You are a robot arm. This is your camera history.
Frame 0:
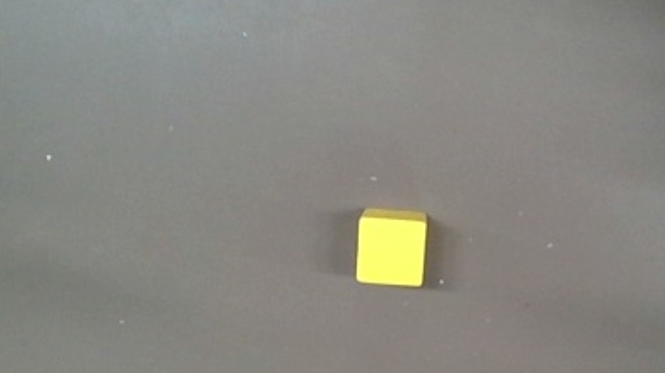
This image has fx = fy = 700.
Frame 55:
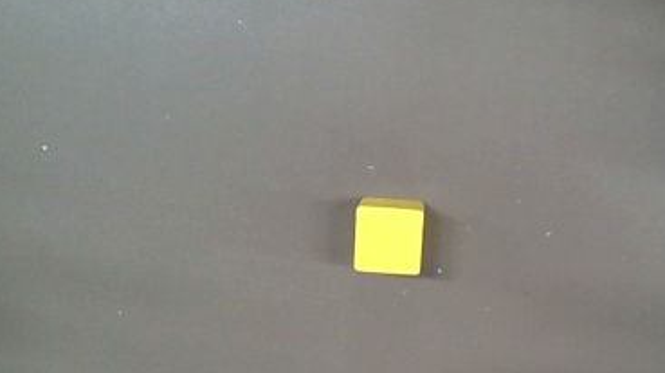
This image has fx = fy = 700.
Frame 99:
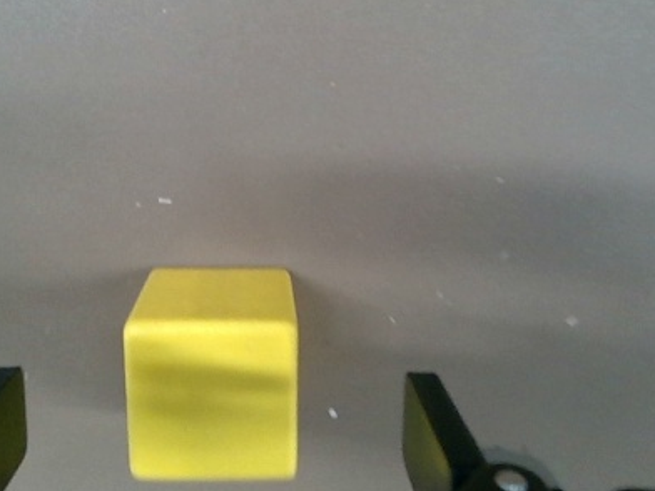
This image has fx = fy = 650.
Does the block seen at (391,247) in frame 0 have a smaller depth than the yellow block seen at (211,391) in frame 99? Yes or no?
no
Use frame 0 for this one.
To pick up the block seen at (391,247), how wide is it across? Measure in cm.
5.4
